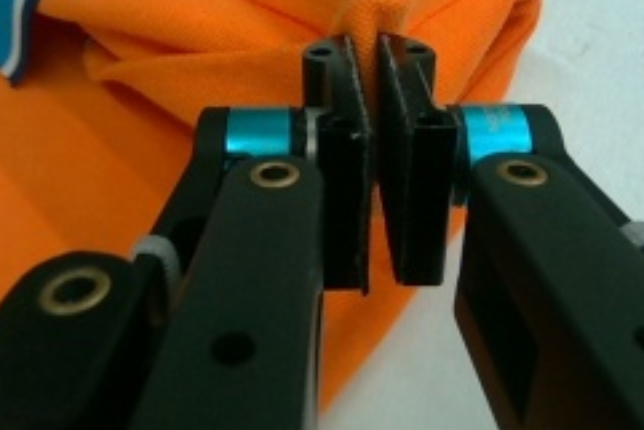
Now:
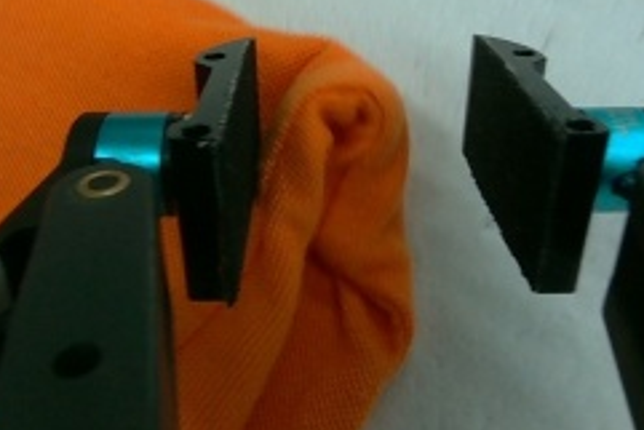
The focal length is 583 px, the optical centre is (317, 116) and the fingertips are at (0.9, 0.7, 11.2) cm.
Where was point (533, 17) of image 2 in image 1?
[576, 35]
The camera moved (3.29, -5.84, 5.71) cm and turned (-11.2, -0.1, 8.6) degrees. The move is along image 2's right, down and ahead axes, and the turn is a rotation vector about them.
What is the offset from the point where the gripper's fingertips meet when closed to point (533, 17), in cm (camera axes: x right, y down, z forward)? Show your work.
Same point in image 1: (576, 35)
Lens distortion: small
Without the rotation = (576, 35) rotated by (11.2, 0.1, -8.6) degrees = (567, -127)
Shift in y = -127 - 17 = -144 px
Pixels from centre = -127 - 116 = -243 px
Depth = (focal length × move down - pixels from centre × move ahead) / shift = (583 × (-5.84) - (-243) × 5.71) / (-144) = (-3404.72 - (-1387.53)) / (-144) = -2017.19 / (-144) = 14.0 cm
Right of the camera = (x - centre x) × depth / focal length = (533 - 317) × 14.0 / 583 = 5.2 cm
Down from the camera = (y - centre y) × depth / focal length = (17 - 116) × 14.0 / 583 = -2.4 cm
Offset = (right, down, depth) - fingertips = (5.2, -2.4, 14.0) - (0.9, 0.7, 11.2) = (4.3, -3.1, 2.8) cm
Between the fingers? no
